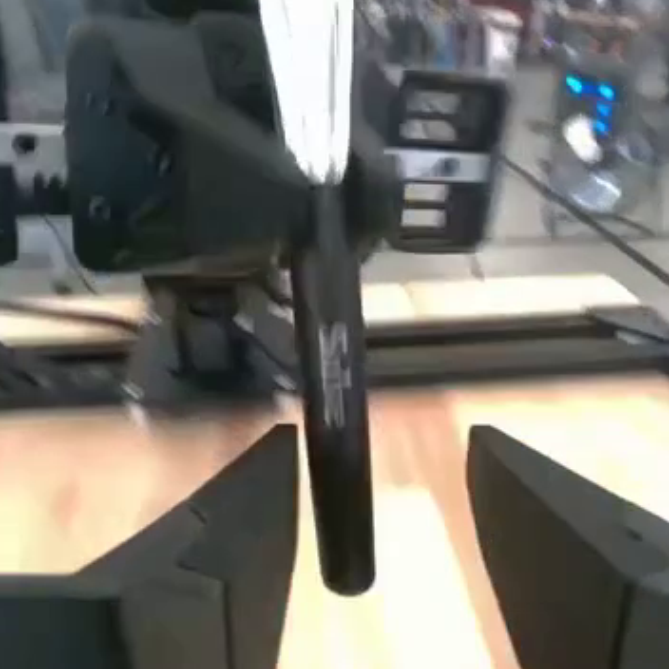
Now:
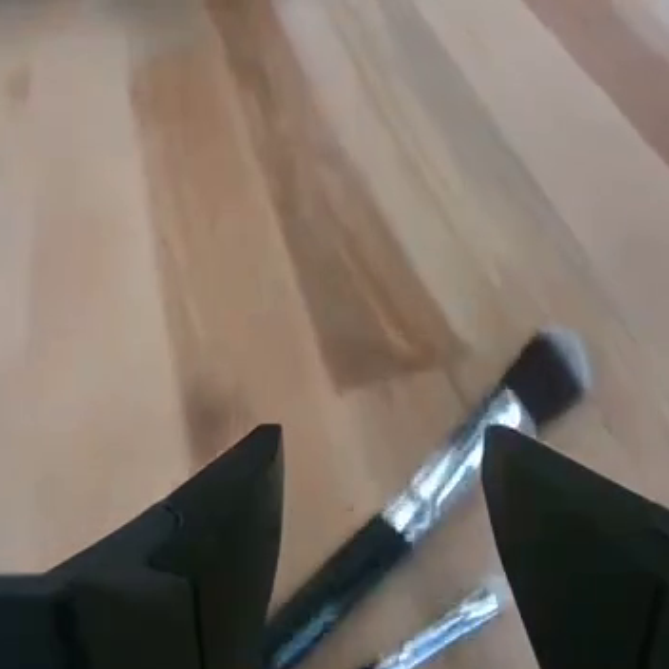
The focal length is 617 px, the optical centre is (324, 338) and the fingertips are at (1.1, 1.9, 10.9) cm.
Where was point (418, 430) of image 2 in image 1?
out of view
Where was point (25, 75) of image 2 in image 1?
[72, 490]
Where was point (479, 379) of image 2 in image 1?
out of view
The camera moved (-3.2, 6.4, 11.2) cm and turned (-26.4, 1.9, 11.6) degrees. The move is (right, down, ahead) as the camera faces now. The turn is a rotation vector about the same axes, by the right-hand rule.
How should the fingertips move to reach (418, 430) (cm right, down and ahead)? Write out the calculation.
In image 1: out of view, so can't triangulate
Depth by eye ≈ 16.2 cm
Right of the camera = (x - centre x) · depth / focal length = (418 - 324) · 16.2 / 617 = 2.5 cm
Down from the camera = (y - centre y) · depth / focal length = (430 - 338) · 16.2 / 617 = 2.4 cm
Offset = (right, down, depth) - fingertips = (2.5, 2.4, 16.2) - (1.1, 1.9, 10.9) = (1.4, 0.5, 5.3) cm
Would closing now pinch that exact spot? no
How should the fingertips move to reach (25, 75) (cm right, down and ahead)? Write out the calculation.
In image 1: (72, 490)
Lens distortion: small
Corrected for the turn = (72, 490) rotated by (26.4, -1.9, -11.6) degrees = (61, 252)
Shift in y = 252 - 75 = 177 px
Pixels from centre = 252 - 338 = -86 px
Depth = (focal length · move down - pixels from centre · move ahead) / shift = (617 · 6.4 - (-86) · 11.2) / 177 = (3948.8 - (-963.2)) / 177 = 4912 / 177 = 27.8 cm
Right of the camera ≈ -13.6 cm
Down from the camera ≈ -12.0 cm
Offset = (right, down, depth) - fingertips = (-13.6, -12.0, 27.8) - (1.1, 1.9, 10.9) = (-14.7, -13.9, 16.9) cm
Would closing now pinch that exact spot? no
